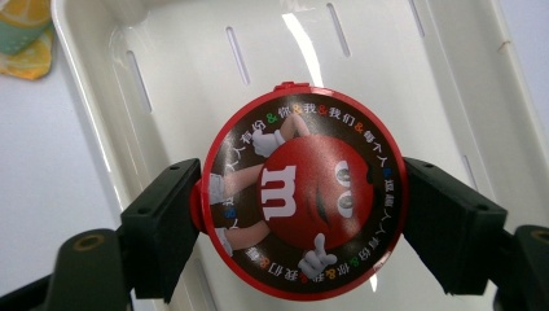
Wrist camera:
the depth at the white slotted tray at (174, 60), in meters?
0.155
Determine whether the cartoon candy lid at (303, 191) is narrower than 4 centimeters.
no
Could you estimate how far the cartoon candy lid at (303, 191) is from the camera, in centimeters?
7.2
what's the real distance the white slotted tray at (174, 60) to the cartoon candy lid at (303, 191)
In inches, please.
4.8
